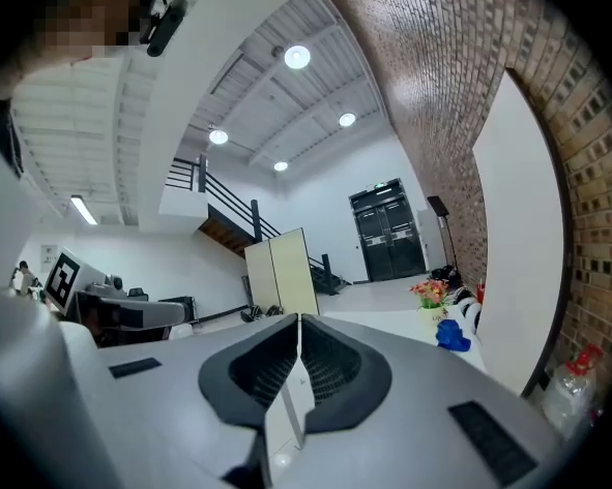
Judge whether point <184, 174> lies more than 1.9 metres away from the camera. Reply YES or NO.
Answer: YES
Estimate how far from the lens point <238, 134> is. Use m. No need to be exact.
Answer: 4.54 metres
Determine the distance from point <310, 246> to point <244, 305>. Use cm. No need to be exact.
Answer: 334 centimetres
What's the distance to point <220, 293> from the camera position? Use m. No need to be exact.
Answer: 4.13 metres
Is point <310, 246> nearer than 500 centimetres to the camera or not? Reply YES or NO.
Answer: NO
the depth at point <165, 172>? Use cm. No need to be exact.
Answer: 142 centimetres
